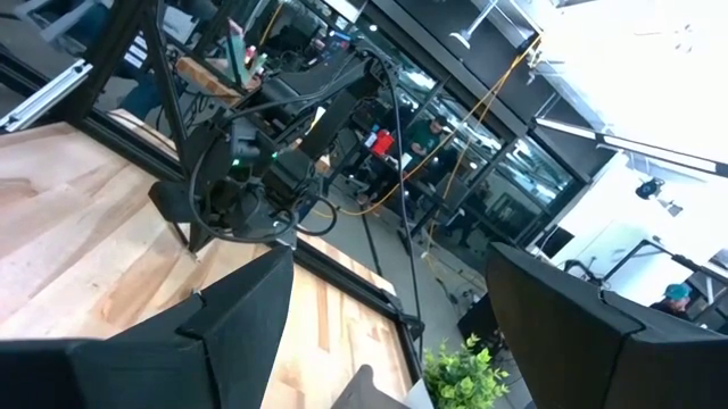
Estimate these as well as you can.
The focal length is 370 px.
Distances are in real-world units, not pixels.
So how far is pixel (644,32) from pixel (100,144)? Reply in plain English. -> The actual distance between pixel (644,32) and pixel (100,144) is close to 4.05 meters.
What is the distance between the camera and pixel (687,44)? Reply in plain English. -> Along the camera's viewing axis, pixel (687,44) is 2.94 meters out.
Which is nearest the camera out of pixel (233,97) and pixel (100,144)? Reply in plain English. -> Between pixel (233,97) and pixel (100,144), the lens is nearest to pixel (100,144).
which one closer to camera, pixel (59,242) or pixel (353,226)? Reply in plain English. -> Of pixel (59,242) and pixel (353,226), the camera is closer to pixel (59,242).
